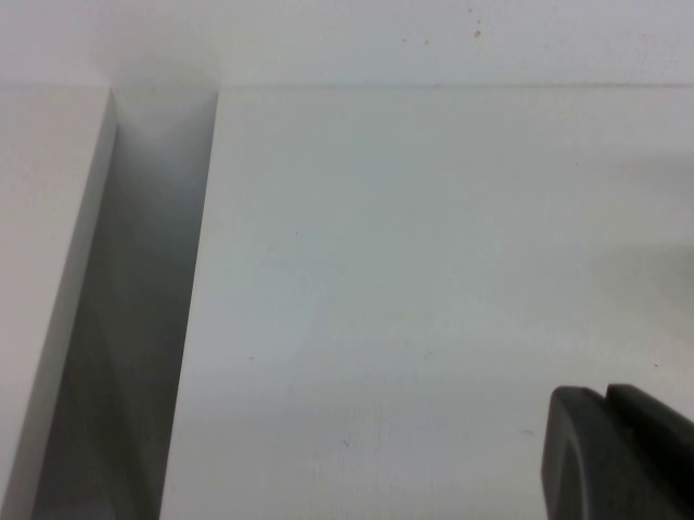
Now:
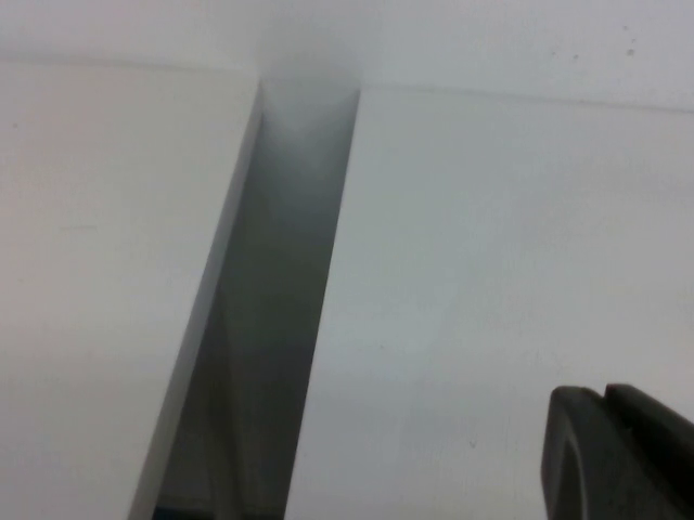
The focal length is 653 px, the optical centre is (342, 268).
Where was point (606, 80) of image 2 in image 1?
[458, 63]
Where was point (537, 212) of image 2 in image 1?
[401, 200]
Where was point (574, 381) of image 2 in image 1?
[443, 365]
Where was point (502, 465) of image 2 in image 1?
[378, 461]
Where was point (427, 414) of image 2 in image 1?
[301, 421]
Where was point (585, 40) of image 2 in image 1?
[432, 25]
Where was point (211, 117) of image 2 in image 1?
[57, 134]
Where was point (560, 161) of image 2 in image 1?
[420, 147]
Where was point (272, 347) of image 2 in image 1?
[168, 365]
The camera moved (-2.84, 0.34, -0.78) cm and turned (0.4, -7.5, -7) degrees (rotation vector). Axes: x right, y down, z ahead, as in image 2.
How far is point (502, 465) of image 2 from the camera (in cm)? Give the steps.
Match in image 1: (378, 461)
Lens distortion: small
Without the rotation = (378, 461) rotated by (-0.4, 7.5, 7) degrees = (440, 477)
Parallax in x = 440 - 502 = -62 px
Pixels from centre = 440 - 342 = 98 px
Depth = (focal length * move right - pixels from centre * move ahead) / parallax = (653 * (-2.84) - 98 * (-0.78)) / (-62) = (-1854.52 - (-76.44)) / (-62) = -1778.08 / (-62) = 28.7 cm
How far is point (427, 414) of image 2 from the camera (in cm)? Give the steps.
Match in image 1: (301, 421)
Lens distortion: small
Without the rotation = (301, 421) rotated by (-0.4, 7.5, 7) degrees = (368, 425)
Parallax in x = 368 - 427 = -59 px
Pixels from centre = 368 - 342 = 26 px
Depth = (focal length * move right - pixels from centre * move ahead) / parallax = (653 * (-2.84) - 26 * (-0.78)) / (-59) = (-1854.52 - (-20.28)) / (-59) = -1834.24 / (-59) = 31.1 cm
